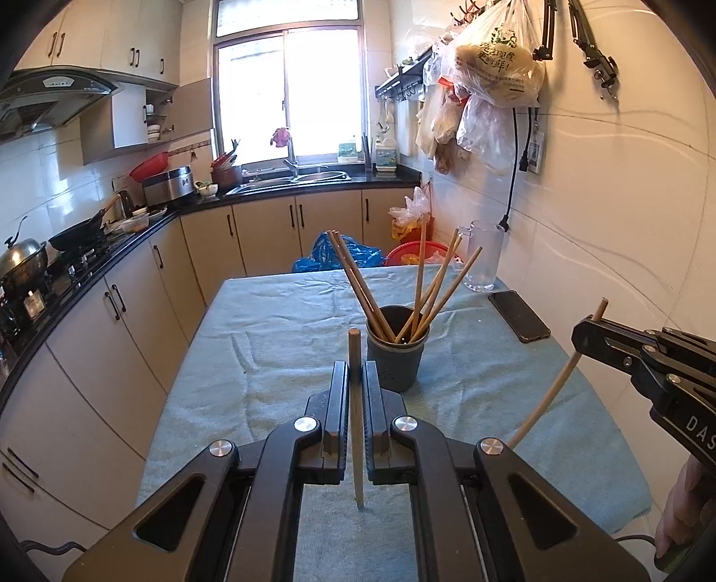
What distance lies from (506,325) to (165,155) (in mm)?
2218

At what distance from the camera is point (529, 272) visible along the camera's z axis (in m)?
0.671

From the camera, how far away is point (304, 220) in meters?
1.494

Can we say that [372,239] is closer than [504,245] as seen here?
No

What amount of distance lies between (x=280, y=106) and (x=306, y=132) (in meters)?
0.306

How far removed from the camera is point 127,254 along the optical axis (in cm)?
87.5

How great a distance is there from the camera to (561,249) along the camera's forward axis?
52.9cm

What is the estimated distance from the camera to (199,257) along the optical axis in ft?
4.964

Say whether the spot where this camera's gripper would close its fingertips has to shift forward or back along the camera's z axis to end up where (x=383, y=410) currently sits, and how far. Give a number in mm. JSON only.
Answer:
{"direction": "back", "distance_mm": 44}

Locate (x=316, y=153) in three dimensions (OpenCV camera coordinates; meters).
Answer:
(-0.298, -1.090, 1.863)

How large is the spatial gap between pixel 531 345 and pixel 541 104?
60.7cm

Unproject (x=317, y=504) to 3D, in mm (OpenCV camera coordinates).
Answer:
(-42, 227, 238)

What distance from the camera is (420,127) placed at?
3.647 ft

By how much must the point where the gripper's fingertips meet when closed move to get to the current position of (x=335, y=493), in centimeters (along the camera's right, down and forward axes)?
(-2.2, 18.4, 12.0)

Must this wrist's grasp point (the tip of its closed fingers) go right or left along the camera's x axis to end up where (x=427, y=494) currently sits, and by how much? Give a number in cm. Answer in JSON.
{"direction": "right", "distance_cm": 1.7}

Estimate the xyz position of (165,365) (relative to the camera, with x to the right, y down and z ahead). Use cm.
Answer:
(-96.5, 34.3, 112.5)

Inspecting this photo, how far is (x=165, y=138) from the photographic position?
4.774 ft

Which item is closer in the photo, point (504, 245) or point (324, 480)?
point (324, 480)

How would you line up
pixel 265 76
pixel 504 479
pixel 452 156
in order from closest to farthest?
1. pixel 504 479
2. pixel 452 156
3. pixel 265 76

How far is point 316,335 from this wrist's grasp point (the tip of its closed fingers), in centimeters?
36.4

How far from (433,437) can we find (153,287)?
4.701 ft

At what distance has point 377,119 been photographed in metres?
1.636

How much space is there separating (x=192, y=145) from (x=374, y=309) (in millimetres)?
2086

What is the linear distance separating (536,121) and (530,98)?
9.0 cm

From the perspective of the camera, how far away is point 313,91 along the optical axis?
159.8cm

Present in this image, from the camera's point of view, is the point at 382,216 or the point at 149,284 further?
the point at 382,216

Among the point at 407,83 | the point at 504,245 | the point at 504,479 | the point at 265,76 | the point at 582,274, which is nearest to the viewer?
the point at 504,479
